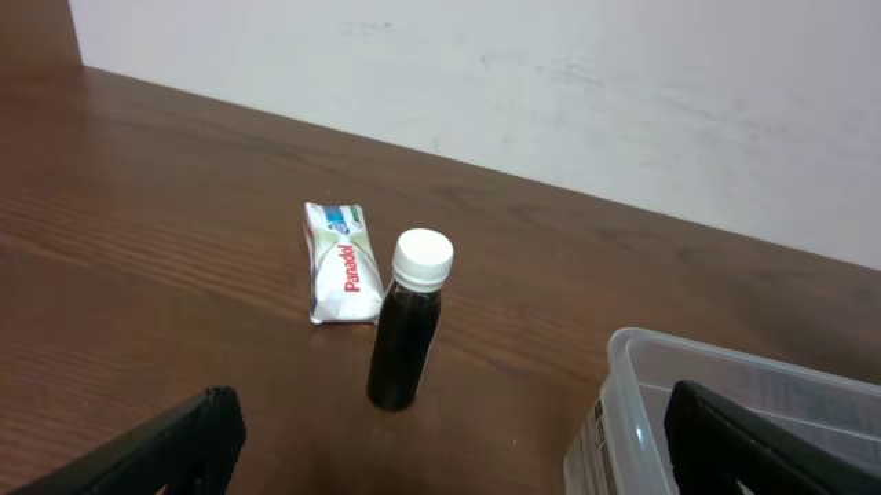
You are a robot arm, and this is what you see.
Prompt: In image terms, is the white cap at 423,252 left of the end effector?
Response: Yes.

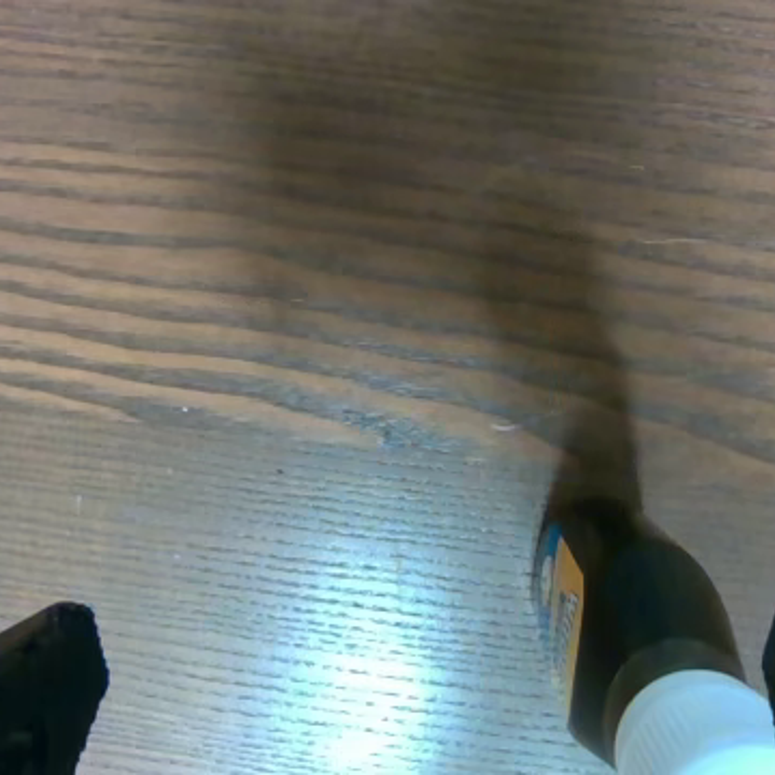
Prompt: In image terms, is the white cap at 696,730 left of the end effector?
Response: No.

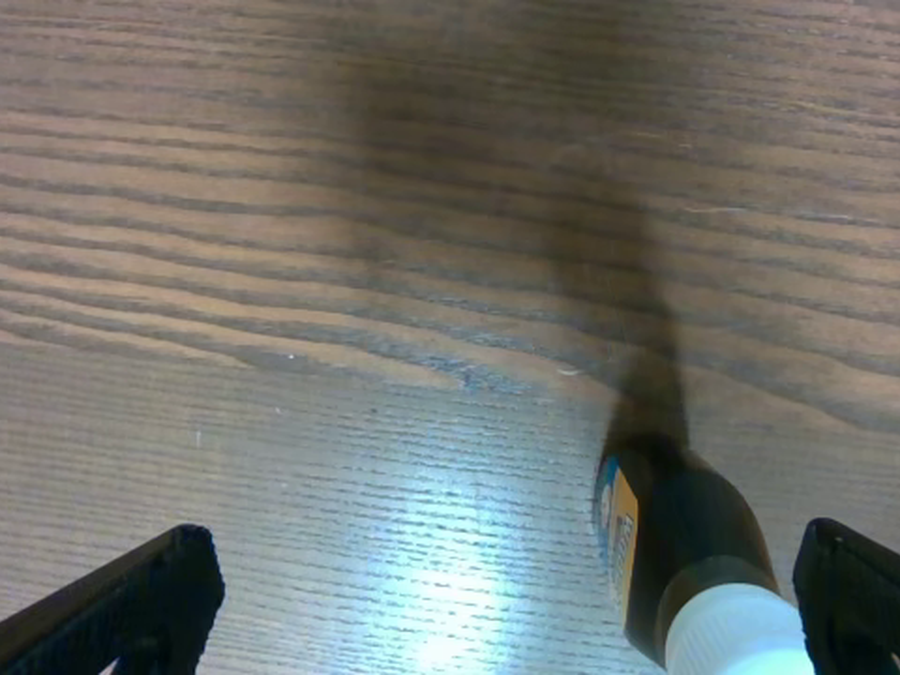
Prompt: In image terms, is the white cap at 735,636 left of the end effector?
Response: No.

